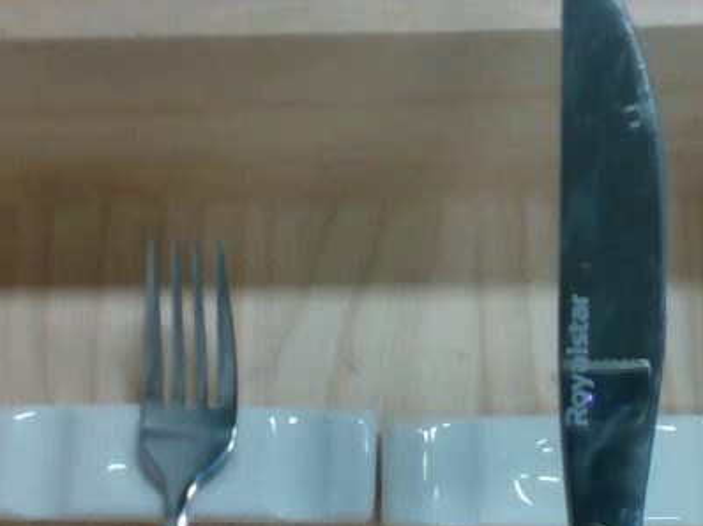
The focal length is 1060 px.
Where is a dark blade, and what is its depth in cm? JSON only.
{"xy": [612, 177], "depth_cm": 16.8}
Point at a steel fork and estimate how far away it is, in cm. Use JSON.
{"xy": [184, 440], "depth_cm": 29.9}
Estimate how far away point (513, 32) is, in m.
0.242
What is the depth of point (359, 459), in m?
0.300
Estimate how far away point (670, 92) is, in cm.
27.0
